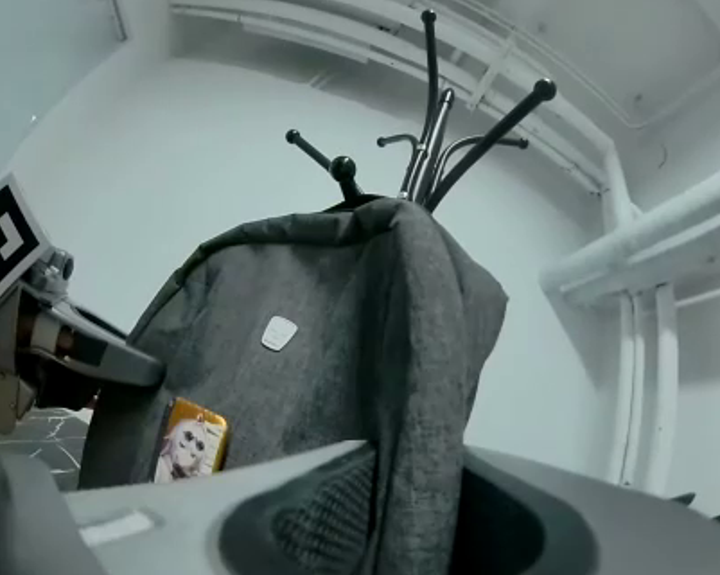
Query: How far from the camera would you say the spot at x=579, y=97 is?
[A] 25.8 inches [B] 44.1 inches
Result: B
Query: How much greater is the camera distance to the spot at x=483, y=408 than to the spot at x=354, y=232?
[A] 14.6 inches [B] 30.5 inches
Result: B
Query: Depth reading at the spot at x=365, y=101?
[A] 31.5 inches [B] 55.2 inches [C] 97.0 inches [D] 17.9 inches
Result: B
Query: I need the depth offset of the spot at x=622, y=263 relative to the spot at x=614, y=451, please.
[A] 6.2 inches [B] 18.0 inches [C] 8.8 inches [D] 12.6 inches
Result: A
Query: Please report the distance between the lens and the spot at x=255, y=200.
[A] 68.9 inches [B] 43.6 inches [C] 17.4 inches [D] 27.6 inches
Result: B
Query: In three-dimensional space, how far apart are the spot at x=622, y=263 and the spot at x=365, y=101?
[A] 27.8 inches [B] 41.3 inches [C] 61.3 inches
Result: C
